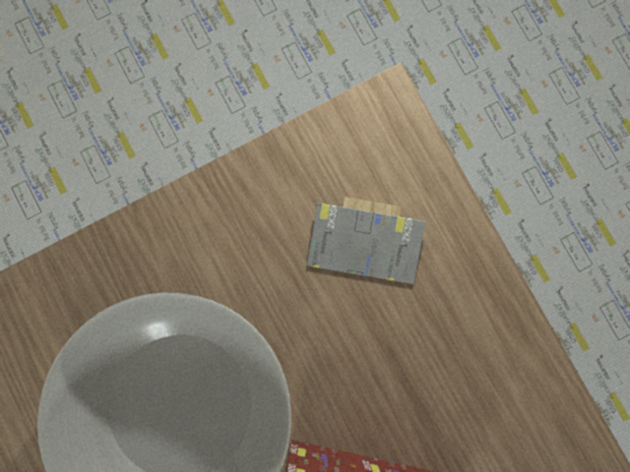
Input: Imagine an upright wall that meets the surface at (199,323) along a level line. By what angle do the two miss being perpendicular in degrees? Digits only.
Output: 39
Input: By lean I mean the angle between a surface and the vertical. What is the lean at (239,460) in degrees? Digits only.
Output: 55
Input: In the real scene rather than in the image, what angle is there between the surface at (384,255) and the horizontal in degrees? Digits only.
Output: 11
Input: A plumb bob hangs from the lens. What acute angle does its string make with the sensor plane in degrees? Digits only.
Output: 84
